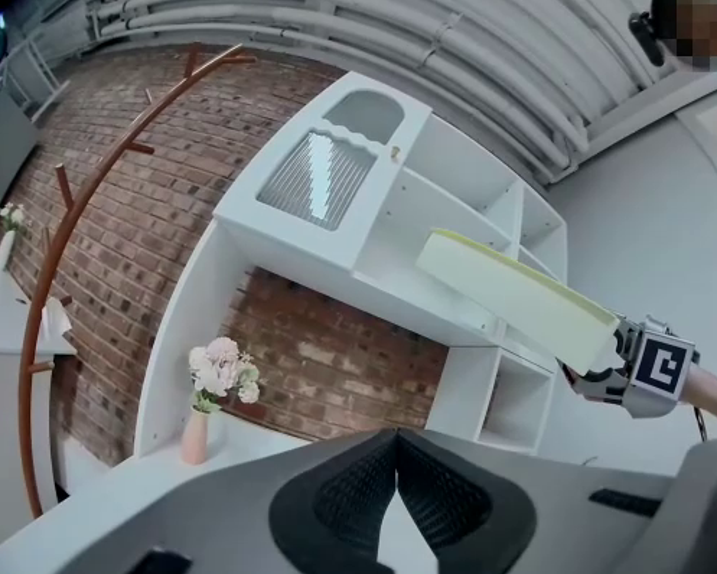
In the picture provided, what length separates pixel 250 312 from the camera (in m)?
0.676

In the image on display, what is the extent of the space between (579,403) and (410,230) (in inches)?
39.76

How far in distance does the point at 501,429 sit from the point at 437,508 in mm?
801

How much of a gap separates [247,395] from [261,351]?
0.945 feet

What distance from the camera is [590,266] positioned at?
0.754 m

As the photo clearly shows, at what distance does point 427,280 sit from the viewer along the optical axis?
745 millimetres

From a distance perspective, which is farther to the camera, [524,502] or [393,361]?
[393,361]

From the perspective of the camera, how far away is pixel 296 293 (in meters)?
0.719

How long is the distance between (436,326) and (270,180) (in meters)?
0.520

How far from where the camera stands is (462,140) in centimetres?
65.5

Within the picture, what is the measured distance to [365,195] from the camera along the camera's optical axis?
473 millimetres

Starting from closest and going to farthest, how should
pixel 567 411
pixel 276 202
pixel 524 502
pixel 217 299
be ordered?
pixel 524 502
pixel 276 202
pixel 217 299
pixel 567 411

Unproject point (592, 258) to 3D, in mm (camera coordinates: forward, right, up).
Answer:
(756, 1184, 197)

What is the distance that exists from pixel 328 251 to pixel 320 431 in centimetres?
57.5

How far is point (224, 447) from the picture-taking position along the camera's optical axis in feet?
1.444

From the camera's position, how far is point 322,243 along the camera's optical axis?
1.400ft

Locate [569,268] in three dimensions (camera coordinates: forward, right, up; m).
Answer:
(0.883, 1.145, 0.143)

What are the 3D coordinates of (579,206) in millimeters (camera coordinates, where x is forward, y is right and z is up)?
(932, 1329, 563)

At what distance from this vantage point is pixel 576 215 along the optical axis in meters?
0.936

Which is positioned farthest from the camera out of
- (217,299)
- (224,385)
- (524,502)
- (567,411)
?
(567,411)

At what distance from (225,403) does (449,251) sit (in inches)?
29.50

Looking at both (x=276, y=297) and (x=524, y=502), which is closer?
(x=524, y=502)

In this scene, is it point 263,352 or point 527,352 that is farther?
point 263,352
